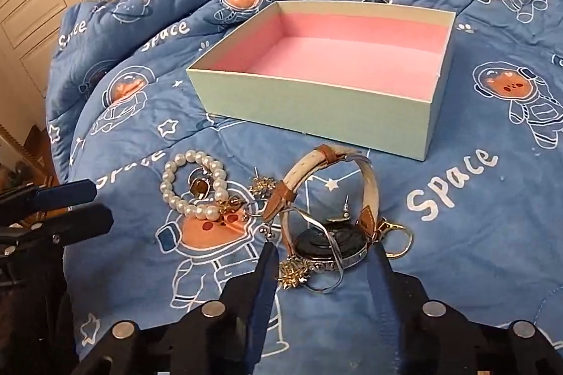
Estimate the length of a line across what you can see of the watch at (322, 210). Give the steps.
True span ≈ 6.1 cm
Edges: (298, 161), (350, 267)
Apparent span = √((350 − 298)² + (267 − 161)²) = 118 px
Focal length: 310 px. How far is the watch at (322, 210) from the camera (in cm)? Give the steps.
Depth = focal length × true span ÷ apparent span = 310 × 6.1 ÷ 118 = 16.0 cm
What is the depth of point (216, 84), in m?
0.23
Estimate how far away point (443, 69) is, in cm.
19.8
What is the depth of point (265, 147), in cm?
22.5
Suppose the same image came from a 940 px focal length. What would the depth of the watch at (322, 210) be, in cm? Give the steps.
Depth = focal length × true span ÷ apparent span = 940 × 6.1 ÷ 118 = 48.6 cm
